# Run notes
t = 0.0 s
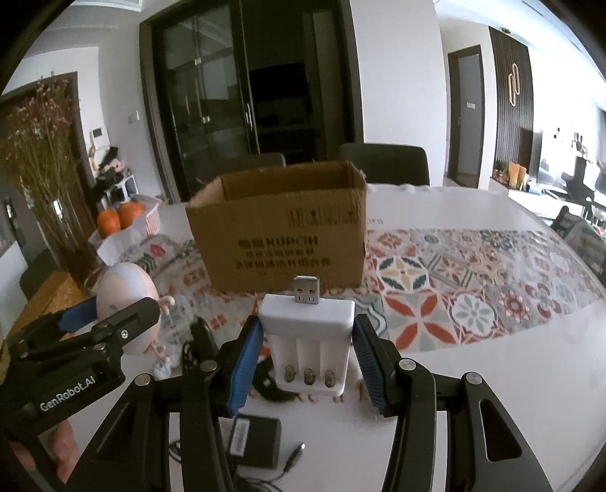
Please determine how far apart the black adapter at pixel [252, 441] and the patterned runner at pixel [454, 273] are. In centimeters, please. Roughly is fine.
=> 37 cm
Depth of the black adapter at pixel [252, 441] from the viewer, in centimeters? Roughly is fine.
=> 15 cm
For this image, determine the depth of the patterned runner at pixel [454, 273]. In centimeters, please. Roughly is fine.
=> 33 cm
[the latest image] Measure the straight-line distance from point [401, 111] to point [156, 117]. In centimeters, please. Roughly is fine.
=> 178 cm
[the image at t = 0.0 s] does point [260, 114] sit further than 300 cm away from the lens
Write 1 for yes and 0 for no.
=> 0
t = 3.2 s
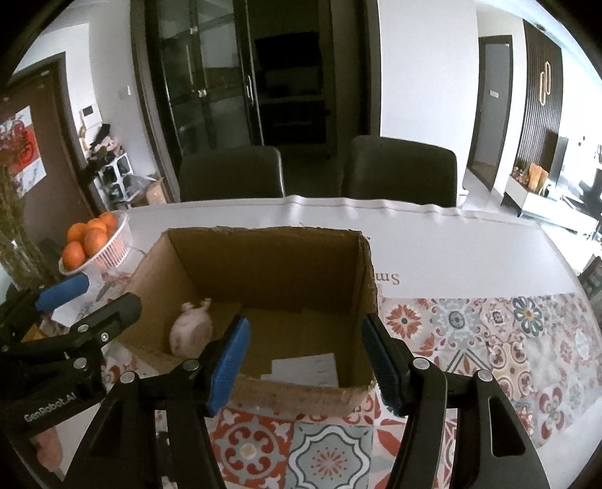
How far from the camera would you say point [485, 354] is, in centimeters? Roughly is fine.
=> 24 cm
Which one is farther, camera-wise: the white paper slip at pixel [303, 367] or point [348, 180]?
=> Point [348, 180]
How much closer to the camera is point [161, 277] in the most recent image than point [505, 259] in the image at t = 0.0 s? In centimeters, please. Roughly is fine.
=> 11 cm
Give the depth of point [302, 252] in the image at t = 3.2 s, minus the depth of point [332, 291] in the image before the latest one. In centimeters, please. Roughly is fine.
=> -10 cm
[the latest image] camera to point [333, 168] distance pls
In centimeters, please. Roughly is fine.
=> 156 cm
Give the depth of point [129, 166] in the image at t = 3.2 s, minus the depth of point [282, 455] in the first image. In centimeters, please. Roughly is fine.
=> 123 cm
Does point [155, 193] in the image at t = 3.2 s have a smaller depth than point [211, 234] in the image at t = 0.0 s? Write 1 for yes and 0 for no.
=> 0
